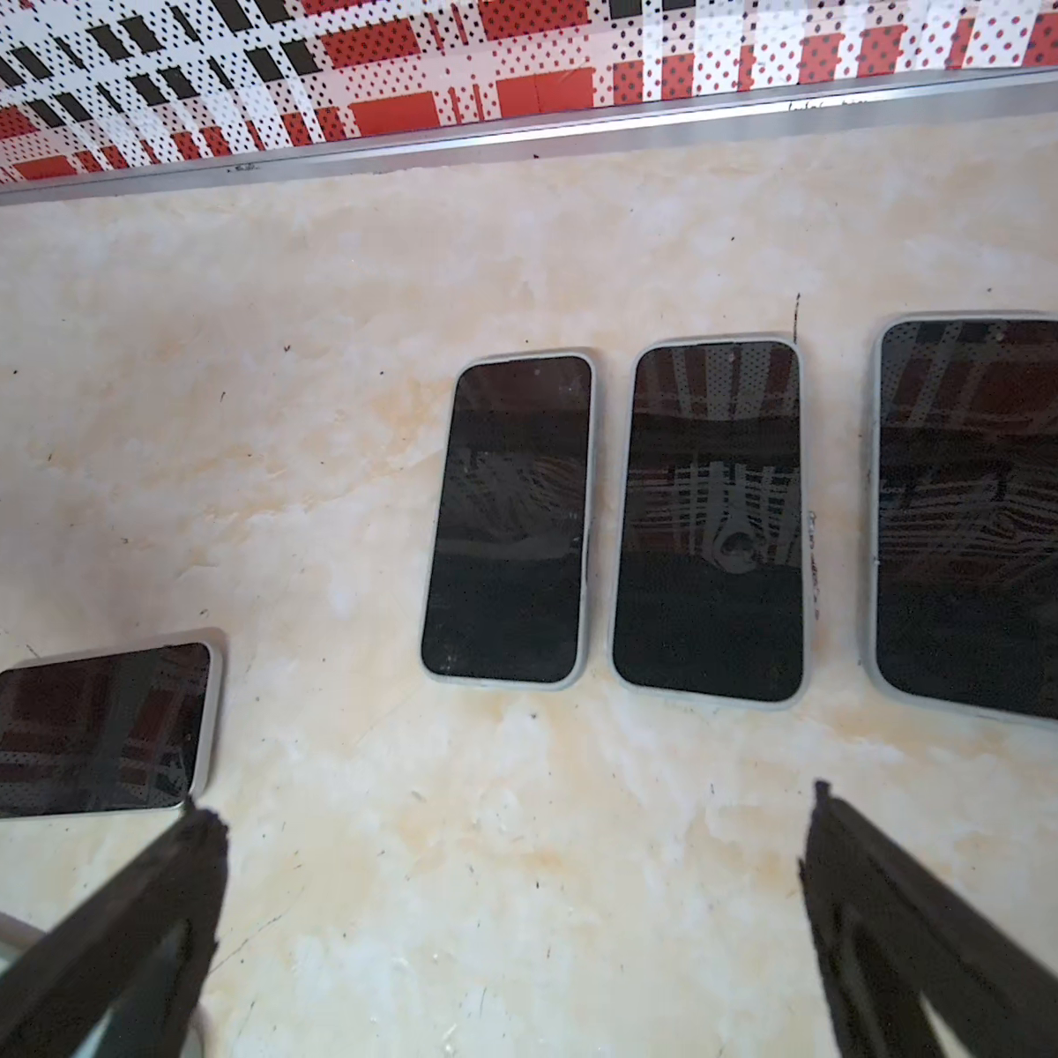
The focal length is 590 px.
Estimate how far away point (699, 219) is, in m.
0.310
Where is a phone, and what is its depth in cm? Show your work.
Pixel: (505, 582)
Edge pixels: (501, 684), (516, 357)
Span in pixels = sqrt((516 - 501)^2 + (684 - 357)^2) = 327 px
Real span ≈ 14.8 cm
Distance from the camera = focal length * real span / span in pixels = 590 * 14.8 / 327 = 26.7 cm
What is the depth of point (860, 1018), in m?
0.082
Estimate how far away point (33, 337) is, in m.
0.433
